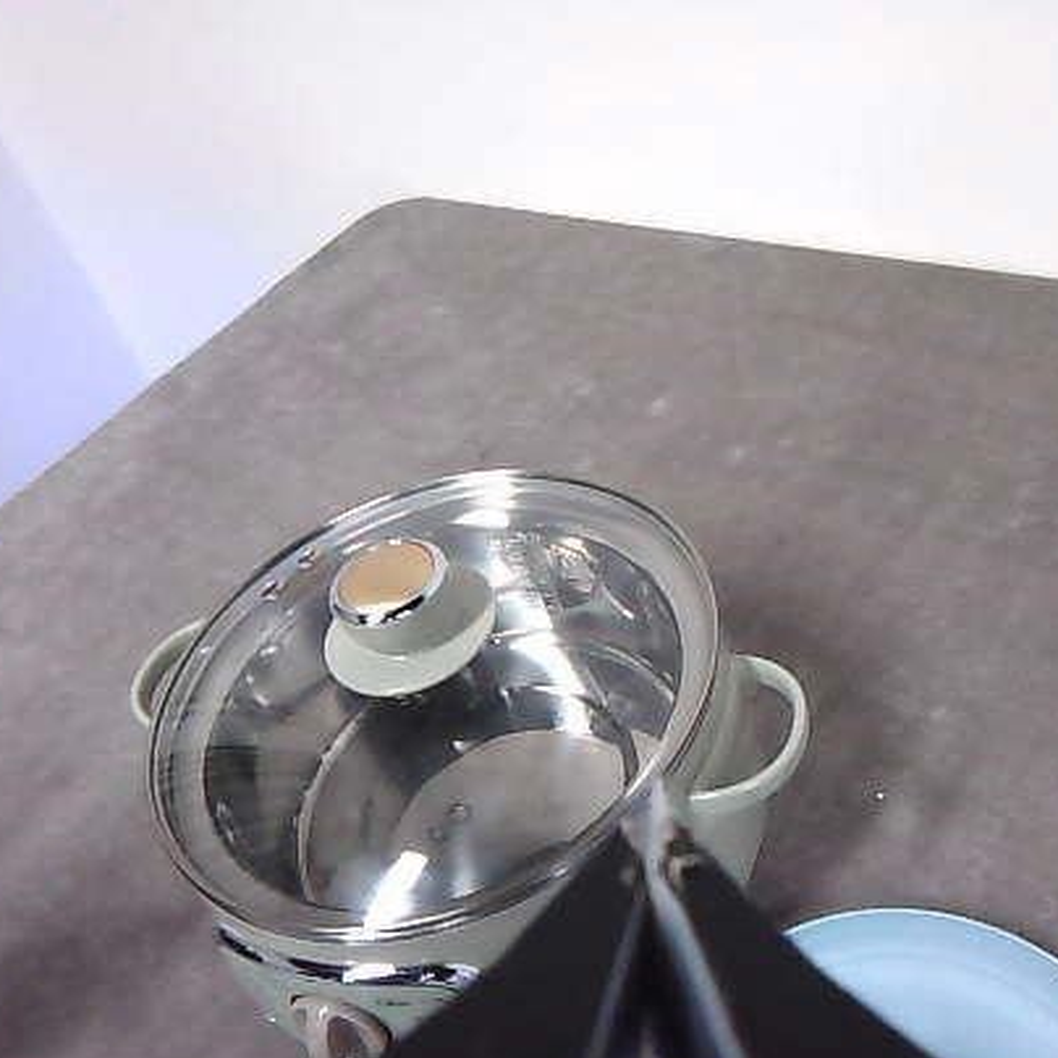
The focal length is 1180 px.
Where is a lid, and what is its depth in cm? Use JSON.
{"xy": [530, 627], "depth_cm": 56.9}
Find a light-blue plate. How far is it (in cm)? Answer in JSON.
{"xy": [965, 988], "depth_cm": 47.9}
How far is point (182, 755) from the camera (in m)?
0.50
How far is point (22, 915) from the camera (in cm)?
62.1
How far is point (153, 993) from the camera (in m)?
0.57
